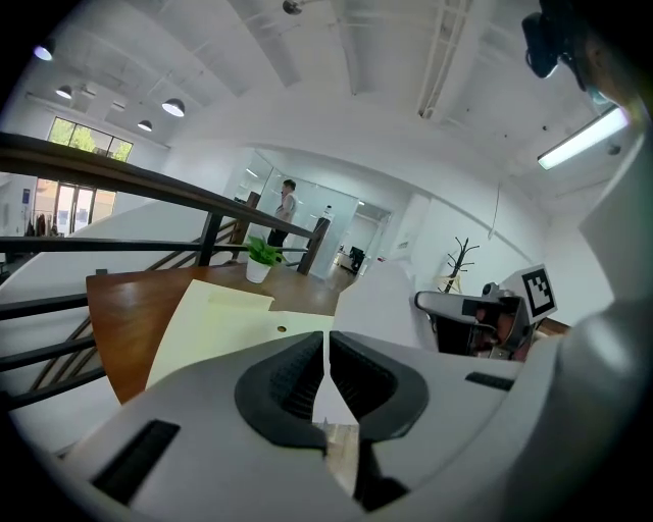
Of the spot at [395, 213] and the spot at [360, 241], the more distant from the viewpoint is the spot at [360, 241].
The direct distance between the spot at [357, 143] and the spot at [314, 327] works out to 238 centimetres.
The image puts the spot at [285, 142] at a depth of 215 centimetres.
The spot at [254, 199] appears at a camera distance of 240 centimetres.
